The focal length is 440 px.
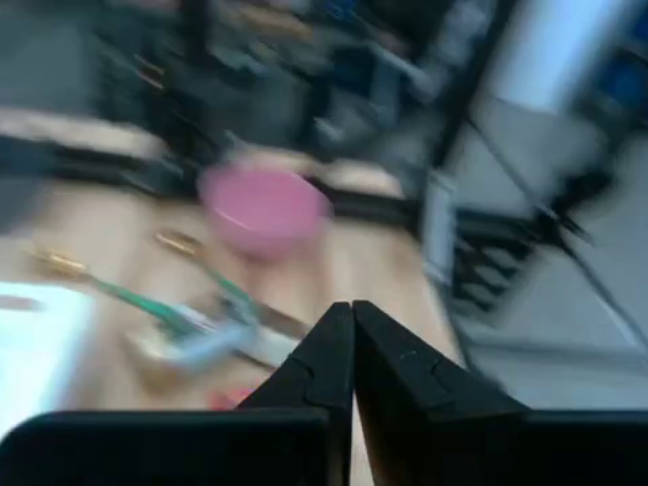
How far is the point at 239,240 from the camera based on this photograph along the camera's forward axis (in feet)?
1.745

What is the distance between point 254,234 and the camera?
0.510 m

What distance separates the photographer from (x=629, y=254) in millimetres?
2362

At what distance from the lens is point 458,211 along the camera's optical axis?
75.0 cm

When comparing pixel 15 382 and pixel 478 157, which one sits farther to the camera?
pixel 478 157

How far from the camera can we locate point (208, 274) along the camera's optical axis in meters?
0.532

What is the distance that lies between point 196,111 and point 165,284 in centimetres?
22.6

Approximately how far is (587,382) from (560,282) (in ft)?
1.895

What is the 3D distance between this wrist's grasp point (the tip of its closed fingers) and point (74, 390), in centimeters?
37.3

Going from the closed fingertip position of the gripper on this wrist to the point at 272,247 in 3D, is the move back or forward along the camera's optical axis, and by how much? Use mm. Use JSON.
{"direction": "forward", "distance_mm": 421}

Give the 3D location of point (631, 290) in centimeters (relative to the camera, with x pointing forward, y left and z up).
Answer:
(208.6, -146.3, -22.9)

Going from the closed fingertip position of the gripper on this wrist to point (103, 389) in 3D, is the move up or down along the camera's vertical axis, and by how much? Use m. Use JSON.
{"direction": "down", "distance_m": 0.113}

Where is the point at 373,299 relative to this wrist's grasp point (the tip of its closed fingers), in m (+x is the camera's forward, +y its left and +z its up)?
(0.452, -0.055, -0.052)

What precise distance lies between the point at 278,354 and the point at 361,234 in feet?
0.908

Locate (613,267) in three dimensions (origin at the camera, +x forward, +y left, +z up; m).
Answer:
(2.214, -1.464, -0.126)

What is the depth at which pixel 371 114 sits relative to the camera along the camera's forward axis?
7.349 feet

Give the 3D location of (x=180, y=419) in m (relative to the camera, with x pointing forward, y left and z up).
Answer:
(0.034, 0.011, -0.014)

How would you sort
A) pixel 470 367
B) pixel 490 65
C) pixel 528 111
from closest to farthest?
1. pixel 470 367
2. pixel 490 65
3. pixel 528 111

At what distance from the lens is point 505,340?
63.37 inches

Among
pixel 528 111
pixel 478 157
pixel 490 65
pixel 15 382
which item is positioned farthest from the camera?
pixel 528 111

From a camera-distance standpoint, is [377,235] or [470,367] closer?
[470,367]

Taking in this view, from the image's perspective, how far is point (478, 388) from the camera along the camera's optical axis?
0.064 m

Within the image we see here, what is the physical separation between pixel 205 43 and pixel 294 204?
228 millimetres

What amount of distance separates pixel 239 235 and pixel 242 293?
6.9 cm

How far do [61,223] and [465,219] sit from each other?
60.1 cm

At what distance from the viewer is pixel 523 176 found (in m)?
2.898
